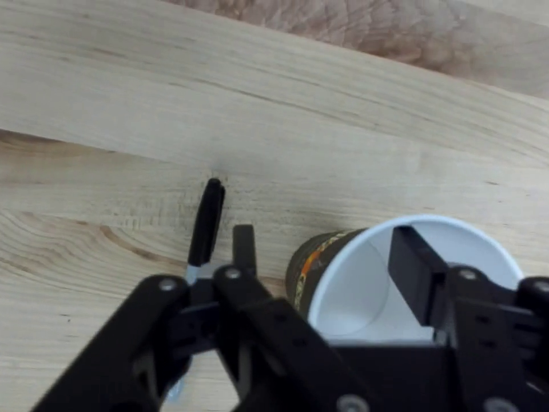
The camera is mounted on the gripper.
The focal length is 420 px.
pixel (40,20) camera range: 21.3 cm.
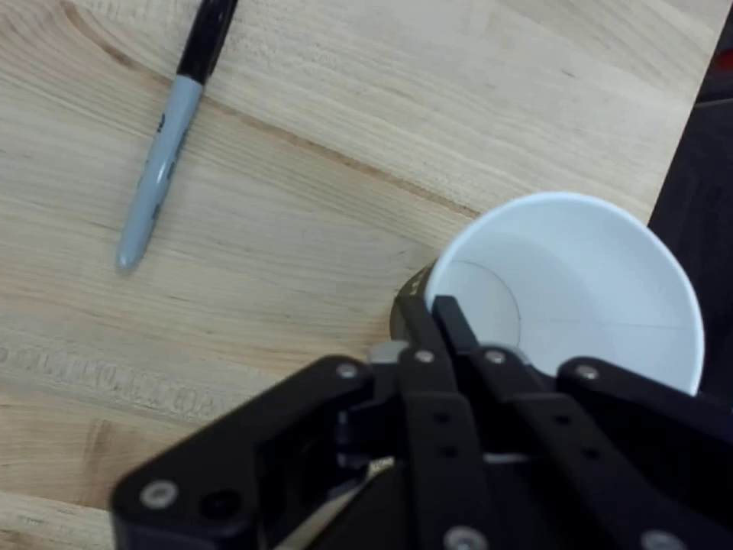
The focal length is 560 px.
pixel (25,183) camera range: 22.9 cm.
